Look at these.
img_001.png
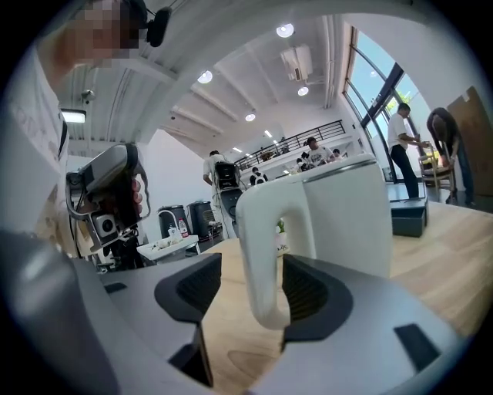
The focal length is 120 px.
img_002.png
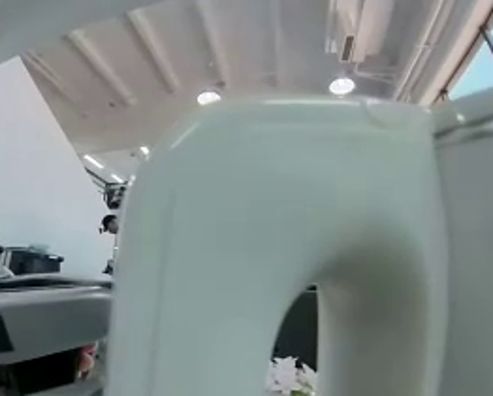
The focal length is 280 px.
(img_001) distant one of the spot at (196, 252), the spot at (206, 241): the spot at (206, 241)
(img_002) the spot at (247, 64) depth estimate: 6.5 m
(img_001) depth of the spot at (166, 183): 2.5 m
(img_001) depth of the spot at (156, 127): 1.6 m
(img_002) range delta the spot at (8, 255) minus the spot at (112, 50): -3.4 m
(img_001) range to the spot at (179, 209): 2.5 m
